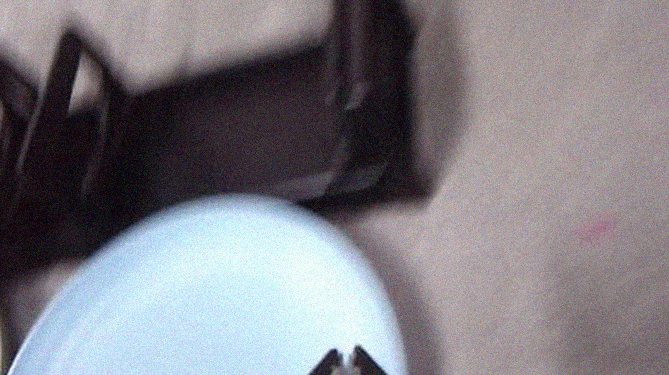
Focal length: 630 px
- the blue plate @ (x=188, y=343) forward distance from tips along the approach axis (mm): 155
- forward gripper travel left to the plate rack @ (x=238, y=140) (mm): 237
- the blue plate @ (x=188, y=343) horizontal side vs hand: left
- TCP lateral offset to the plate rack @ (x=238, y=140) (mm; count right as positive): -60
